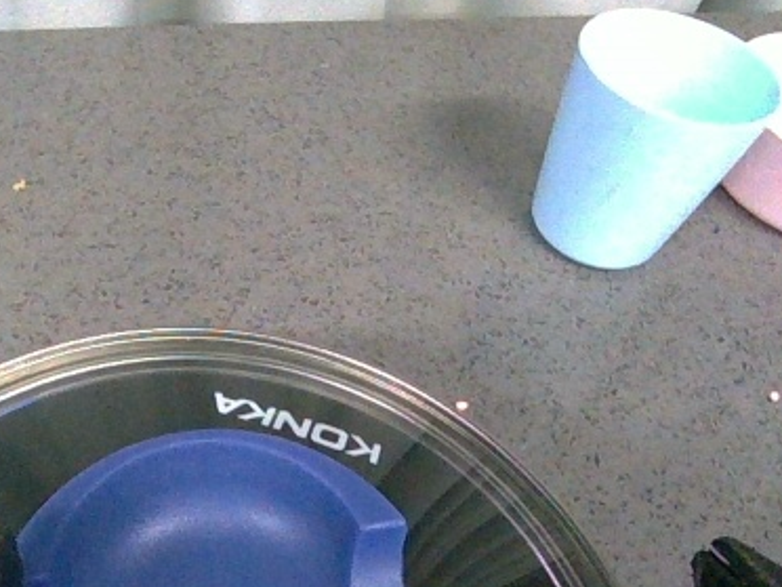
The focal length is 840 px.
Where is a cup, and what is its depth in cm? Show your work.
Location: (608, 175)
Opposite edges: (619, 268), (694, 20)
Span in the image = √((694 - 619)² + (268 - 20)²) = 259 px
True span ≈ 10.0 cm
Distance = focal length × true span / span in the image = 840 × 10.0 / 259 = 32.4 cm
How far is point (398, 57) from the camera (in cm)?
43.8
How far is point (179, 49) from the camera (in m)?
0.421
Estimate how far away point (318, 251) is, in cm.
34.0
